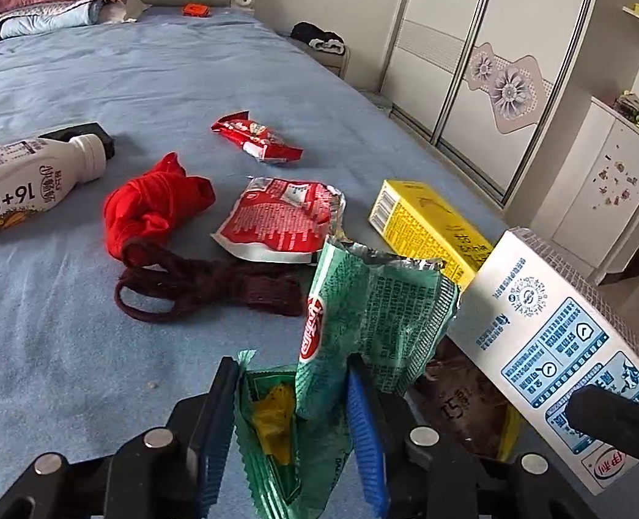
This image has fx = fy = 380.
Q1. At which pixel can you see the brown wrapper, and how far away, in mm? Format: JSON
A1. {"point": [461, 404], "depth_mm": 158}

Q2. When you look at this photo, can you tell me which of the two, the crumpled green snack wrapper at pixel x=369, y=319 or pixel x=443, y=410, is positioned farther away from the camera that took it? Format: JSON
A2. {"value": "pixel x=443, y=410"}

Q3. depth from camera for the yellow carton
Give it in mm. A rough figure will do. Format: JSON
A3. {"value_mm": 239}

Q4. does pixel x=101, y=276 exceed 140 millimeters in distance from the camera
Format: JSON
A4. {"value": true}

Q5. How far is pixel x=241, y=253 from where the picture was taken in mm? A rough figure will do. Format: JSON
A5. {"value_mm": 214}

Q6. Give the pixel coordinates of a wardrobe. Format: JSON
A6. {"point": [491, 19]}

